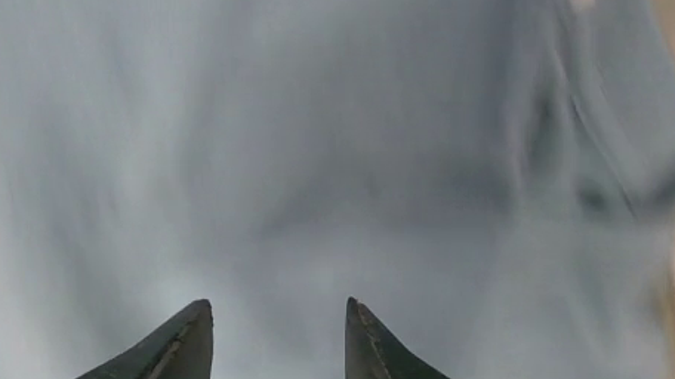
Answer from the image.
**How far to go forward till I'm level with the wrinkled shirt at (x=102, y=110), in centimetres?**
5.1

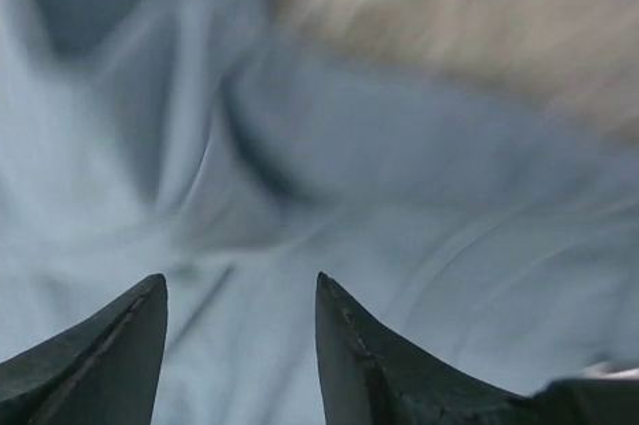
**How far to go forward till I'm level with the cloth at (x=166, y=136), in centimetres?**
7.5

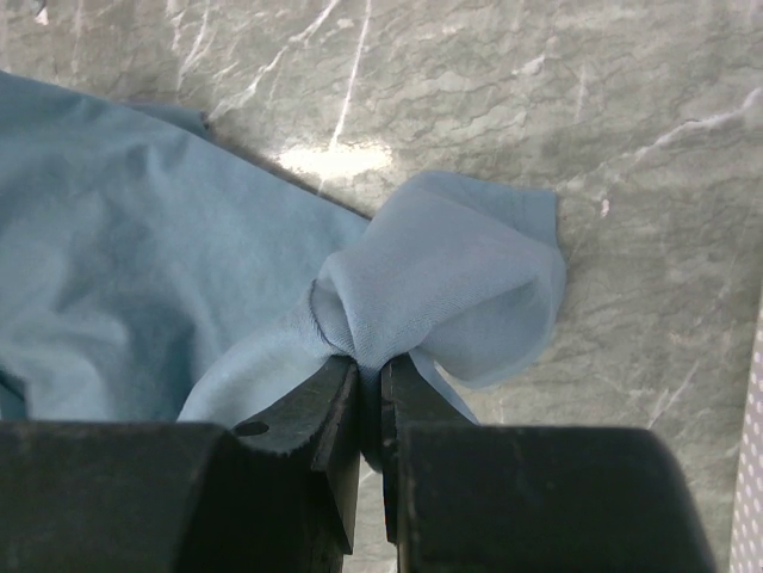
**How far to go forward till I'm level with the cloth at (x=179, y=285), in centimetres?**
10.5

